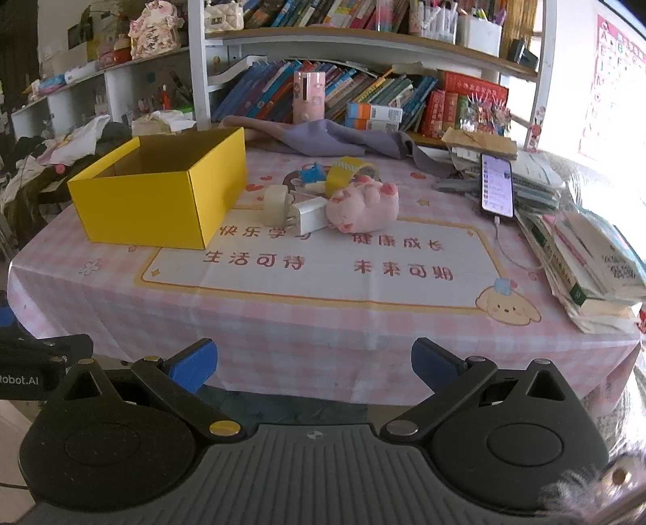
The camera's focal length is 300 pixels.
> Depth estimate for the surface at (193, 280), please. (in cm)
Approximately 35.4 centimeters.
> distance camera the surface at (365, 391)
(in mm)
Close to 384 millimeters.
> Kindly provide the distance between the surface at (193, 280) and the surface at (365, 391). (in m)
0.270 meters or so.
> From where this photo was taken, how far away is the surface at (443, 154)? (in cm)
I'd say 71.4 centimeters.
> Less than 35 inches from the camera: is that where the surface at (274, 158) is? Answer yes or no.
yes
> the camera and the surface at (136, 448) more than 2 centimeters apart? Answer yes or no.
yes
